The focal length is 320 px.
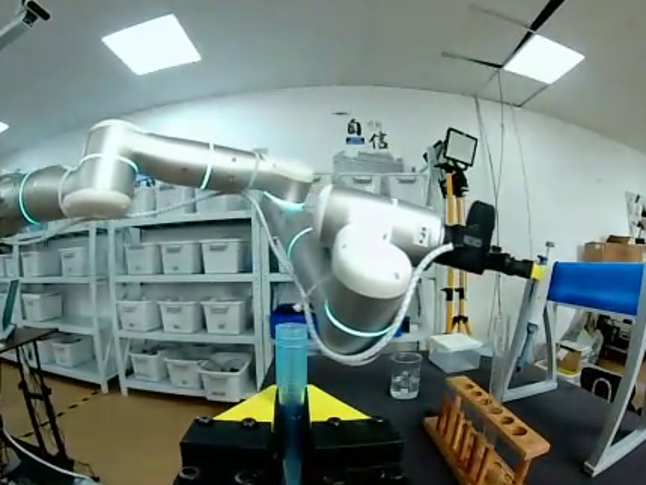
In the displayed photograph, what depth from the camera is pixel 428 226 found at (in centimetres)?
44.2

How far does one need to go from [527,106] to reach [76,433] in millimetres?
4811

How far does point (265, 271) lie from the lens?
2033 mm

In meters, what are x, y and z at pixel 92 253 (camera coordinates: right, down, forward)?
(-1.765, 0.046, 1.983)

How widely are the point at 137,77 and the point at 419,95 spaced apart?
2533 millimetres

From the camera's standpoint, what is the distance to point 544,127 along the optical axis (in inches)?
107.51

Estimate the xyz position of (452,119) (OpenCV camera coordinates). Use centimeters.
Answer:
(123.9, -117.9, 269.0)

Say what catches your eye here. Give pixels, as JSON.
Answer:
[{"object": "small clear beaker", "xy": [405, 374]}]

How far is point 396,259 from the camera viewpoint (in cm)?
39.3

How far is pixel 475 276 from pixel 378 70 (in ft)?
6.433

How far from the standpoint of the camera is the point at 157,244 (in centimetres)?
209.4

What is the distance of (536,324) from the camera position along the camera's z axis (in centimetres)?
44.7

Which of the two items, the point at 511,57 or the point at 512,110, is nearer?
the point at 511,57

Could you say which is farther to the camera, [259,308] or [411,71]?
[411,71]

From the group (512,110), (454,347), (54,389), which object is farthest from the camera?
(512,110)

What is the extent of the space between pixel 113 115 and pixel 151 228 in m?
1.455

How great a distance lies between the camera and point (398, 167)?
8.569 ft

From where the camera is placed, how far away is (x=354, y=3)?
163.2 centimetres
